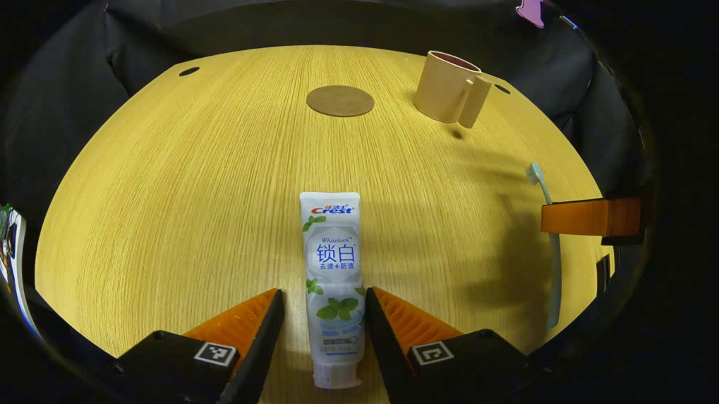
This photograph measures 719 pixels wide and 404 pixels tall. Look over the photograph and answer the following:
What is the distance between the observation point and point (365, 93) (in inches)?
9.88

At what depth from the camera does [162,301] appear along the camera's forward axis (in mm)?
91

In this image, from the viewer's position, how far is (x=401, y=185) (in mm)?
173

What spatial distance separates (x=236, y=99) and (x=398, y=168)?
0.21 metres

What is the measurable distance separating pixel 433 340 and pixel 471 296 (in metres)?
0.08

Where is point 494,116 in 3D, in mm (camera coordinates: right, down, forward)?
(221, -152, 290)

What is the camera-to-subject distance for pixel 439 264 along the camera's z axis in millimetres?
140

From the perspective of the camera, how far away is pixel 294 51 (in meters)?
0.35

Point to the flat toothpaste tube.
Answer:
(333, 276)

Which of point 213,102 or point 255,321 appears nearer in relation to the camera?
point 255,321

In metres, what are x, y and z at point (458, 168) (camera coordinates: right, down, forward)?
(0.093, -0.035, 0.196)

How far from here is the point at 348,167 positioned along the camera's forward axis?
0.17 metres

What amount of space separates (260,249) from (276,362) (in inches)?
3.23

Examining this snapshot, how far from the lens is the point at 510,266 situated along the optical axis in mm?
149

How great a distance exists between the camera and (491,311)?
0.415 feet

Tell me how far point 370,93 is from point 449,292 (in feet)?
0.84

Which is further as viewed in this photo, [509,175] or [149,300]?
[509,175]

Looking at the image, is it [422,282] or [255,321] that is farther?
[422,282]
